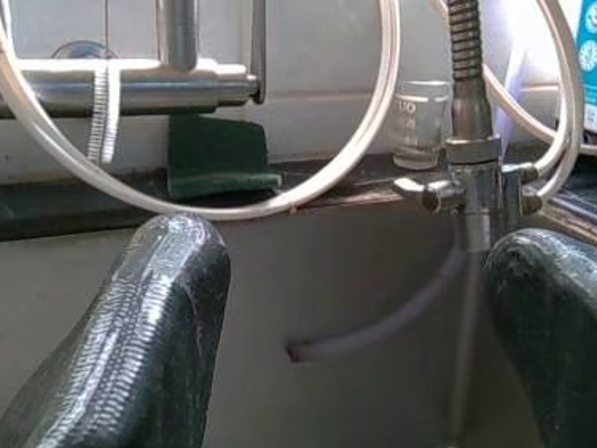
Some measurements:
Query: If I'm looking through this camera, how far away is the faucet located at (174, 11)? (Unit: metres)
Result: approximately 0.347 m
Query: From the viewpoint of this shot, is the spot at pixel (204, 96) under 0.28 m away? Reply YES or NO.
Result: NO
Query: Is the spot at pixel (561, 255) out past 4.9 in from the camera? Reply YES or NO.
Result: NO
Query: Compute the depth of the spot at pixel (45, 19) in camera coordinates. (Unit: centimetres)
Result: approximately 35.3 cm
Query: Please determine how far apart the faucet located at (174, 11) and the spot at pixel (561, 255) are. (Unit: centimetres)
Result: approximately 30.6 cm
